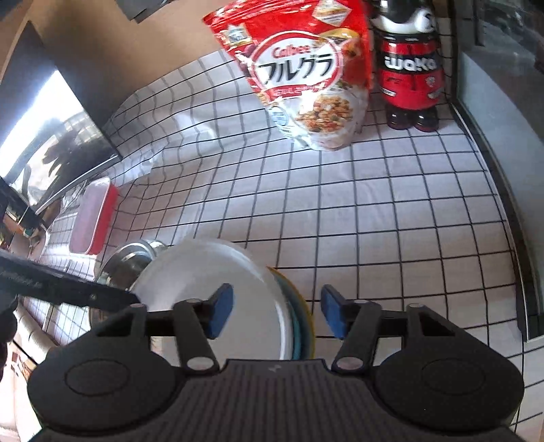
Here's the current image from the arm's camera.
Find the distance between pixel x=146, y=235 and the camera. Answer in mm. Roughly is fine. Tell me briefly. Its depth is about 434mm.
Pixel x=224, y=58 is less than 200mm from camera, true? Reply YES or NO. NO
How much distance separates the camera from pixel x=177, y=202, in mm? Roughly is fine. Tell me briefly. I'd estimate 443mm.
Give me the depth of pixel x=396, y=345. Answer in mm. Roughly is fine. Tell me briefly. Its depth is about 199mm.
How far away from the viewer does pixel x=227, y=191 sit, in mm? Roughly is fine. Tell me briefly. It's roughly 406mm from the lens.
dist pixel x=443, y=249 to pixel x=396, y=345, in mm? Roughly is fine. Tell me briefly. Looks like 117mm.
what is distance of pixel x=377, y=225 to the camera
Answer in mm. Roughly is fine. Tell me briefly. I'd estimate 281mm.
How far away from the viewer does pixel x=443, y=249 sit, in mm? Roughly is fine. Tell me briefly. It's about 234mm away.
